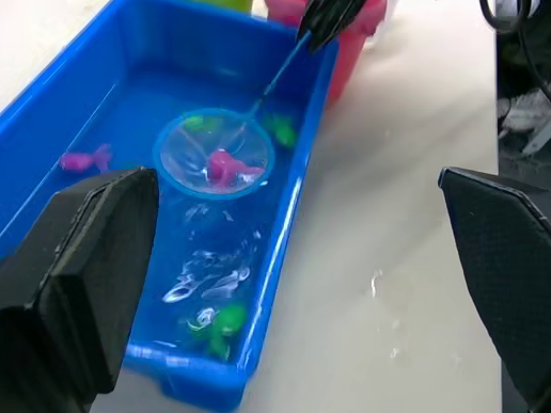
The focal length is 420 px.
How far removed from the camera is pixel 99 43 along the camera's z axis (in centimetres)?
32.1

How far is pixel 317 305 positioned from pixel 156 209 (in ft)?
0.656

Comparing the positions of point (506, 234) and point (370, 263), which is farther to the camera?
point (370, 263)

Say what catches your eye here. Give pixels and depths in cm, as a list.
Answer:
- pink bucket (352, 52): 35.9 cm

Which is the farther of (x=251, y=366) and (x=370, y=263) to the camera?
(x=370, y=263)

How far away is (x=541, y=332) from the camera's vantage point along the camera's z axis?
6.6cm

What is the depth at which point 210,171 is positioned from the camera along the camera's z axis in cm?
28.4

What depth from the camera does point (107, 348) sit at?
6.6cm

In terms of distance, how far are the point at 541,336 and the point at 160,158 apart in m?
0.249

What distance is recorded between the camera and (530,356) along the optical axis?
0.225ft

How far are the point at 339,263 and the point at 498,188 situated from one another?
227 millimetres

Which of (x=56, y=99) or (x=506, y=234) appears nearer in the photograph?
(x=506, y=234)

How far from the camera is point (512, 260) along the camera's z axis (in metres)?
0.072

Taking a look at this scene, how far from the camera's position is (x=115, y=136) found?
327 mm

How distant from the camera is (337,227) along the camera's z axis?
12.56 inches

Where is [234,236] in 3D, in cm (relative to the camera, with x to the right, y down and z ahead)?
(-2.8, 2.1, 28.8)

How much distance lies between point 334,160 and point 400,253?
100 millimetres

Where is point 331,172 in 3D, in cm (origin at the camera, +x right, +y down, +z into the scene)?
(4.8, -2.9, 35.5)
